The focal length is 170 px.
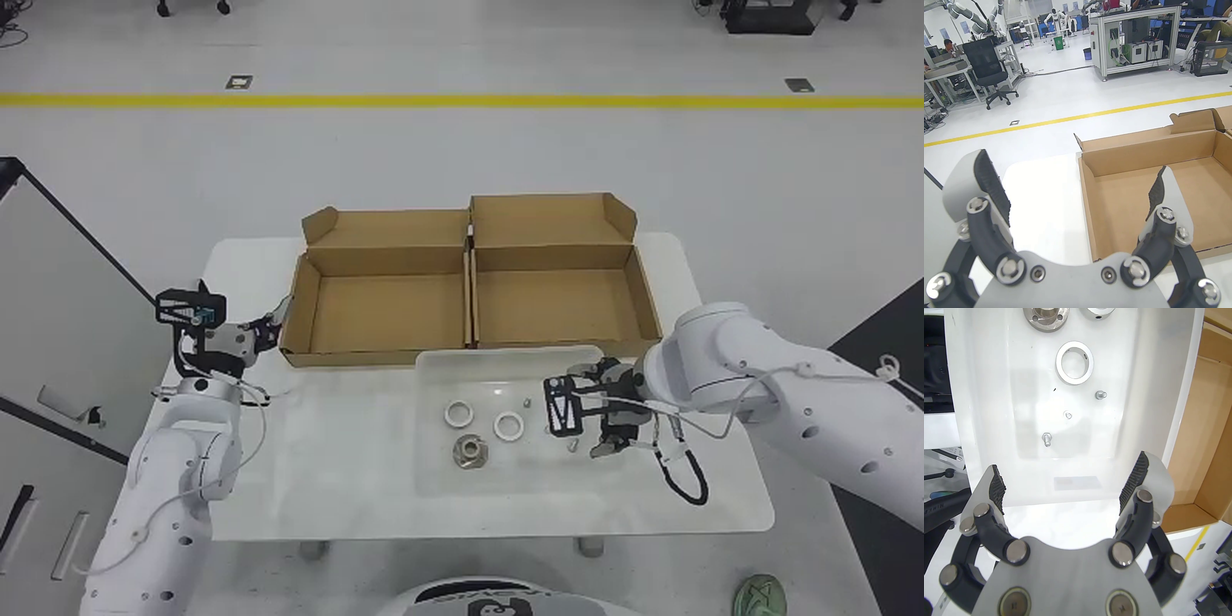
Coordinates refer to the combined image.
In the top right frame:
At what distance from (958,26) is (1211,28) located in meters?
5.20

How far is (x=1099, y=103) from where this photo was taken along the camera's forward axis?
229.4cm

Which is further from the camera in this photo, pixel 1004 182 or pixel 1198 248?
pixel 1004 182

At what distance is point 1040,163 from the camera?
1.584 ft

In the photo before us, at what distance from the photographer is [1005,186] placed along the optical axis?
430 millimetres

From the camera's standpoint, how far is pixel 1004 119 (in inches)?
94.81

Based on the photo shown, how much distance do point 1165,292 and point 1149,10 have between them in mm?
3333

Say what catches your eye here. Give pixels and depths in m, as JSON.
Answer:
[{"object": "aluminium-framed equipment rack", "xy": [1135, 46], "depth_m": 2.671}, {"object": "white table", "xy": [1043, 187], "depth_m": 0.412}]

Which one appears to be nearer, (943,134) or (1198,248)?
(1198,248)

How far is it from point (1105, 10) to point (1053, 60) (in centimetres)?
215.2

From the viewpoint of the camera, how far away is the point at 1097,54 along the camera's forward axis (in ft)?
9.41

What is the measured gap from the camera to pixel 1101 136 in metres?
1.74

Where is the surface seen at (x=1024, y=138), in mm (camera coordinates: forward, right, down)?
(1914, -619, -176)

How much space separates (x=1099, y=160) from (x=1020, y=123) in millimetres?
2056

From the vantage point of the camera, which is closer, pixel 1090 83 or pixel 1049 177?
pixel 1049 177

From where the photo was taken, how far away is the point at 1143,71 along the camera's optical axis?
2.94 m

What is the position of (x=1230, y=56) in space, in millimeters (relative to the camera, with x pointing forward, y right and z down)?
(2455, 2344, -1498)

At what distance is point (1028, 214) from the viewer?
35.8 cm
